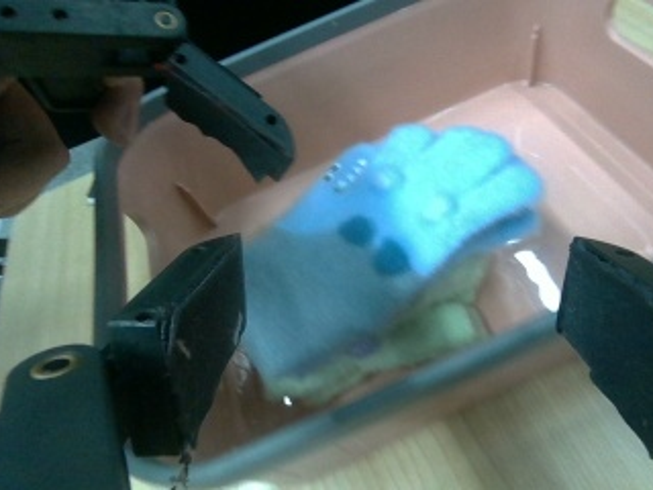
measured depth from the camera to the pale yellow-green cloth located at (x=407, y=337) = 17.4 cm
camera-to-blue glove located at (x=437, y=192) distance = 16.8 cm
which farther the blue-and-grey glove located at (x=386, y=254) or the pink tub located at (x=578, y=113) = the pink tub
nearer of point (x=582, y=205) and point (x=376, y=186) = point (x=376, y=186)
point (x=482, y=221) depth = 15.7 cm
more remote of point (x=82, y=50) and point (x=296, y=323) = point (x=296, y=323)
